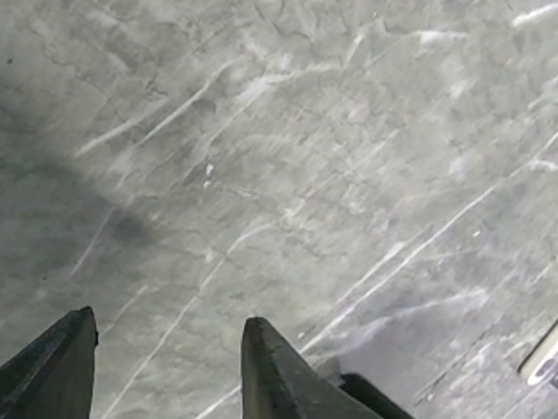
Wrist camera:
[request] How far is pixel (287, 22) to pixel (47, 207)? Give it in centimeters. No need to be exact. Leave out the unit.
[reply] 7
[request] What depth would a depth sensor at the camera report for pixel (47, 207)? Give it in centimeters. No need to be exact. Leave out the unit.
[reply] 15
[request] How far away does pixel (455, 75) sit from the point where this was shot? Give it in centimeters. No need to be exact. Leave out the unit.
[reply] 23
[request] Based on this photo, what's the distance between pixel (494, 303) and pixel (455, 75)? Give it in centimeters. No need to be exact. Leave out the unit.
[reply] 18
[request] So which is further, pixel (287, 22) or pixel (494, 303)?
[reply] pixel (494, 303)
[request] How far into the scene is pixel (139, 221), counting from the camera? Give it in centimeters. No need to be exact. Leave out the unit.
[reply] 17
